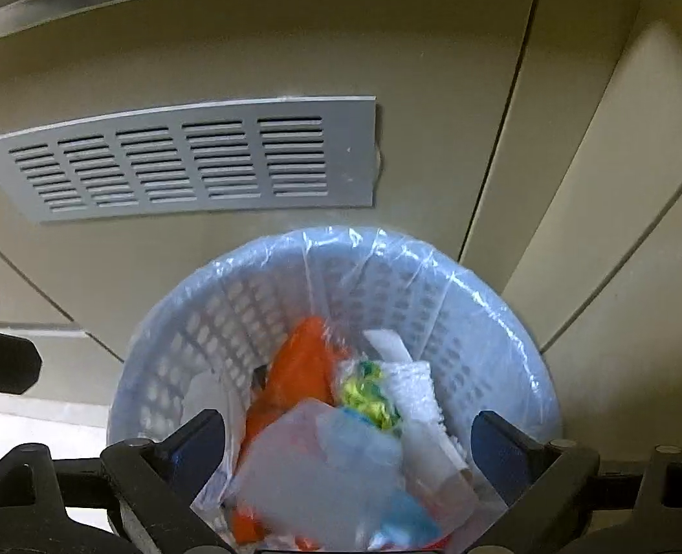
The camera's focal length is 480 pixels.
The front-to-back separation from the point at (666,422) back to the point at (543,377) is 4 inches.
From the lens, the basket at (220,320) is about 12 inches away.
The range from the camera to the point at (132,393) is 10 inches.
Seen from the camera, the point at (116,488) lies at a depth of 3 inches.
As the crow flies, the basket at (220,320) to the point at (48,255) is 6 inches.
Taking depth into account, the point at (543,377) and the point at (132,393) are 9 inches apart.
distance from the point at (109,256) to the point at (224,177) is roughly 5 inches
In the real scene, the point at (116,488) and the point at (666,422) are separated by 7 inches, point to point.
